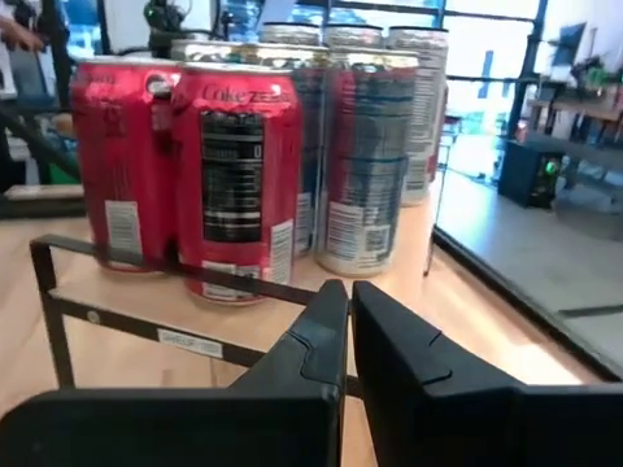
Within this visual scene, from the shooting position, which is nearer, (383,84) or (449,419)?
(449,419)

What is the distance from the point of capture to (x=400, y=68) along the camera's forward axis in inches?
8.99

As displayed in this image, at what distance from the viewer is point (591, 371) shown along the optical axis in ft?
1.338

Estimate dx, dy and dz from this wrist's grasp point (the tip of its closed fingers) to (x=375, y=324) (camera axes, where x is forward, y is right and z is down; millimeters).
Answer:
(-29, 0, 0)

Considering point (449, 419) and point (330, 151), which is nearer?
point (449, 419)

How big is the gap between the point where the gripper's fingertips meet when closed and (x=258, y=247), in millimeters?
116

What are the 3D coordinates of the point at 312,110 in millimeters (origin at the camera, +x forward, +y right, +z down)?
(255, 1, -74)

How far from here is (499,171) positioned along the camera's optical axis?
3800 mm

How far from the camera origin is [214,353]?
215mm

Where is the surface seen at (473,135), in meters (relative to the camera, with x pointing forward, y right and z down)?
(4.403, 1.704, -1.033)

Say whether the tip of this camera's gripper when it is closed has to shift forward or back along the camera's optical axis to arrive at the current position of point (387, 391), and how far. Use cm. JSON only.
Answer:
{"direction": "back", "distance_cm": 3.5}

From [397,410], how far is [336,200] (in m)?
0.201

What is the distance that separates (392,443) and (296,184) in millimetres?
169

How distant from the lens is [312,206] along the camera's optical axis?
0.933 ft

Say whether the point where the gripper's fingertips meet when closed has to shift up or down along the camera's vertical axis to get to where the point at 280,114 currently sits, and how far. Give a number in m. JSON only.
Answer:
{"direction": "up", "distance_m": 0.073}

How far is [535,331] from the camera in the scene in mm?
463

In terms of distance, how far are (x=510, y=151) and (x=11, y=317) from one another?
12.164ft

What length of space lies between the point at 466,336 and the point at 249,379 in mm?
433

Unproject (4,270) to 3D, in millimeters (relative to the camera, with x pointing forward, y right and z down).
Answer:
(512, -371, 45)

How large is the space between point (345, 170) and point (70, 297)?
17.3 centimetres

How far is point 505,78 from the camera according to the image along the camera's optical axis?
406.4 centimetres

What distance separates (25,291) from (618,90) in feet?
12.965

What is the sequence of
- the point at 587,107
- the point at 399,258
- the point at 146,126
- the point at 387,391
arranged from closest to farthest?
the point at 387,391, the point at 146,126, the point at 399,258, the point at 587,107

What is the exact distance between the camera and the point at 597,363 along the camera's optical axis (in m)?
0.408

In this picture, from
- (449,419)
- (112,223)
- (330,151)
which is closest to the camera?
(449,419)

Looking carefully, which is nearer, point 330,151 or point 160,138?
point 160,138

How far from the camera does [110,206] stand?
228 millimetres
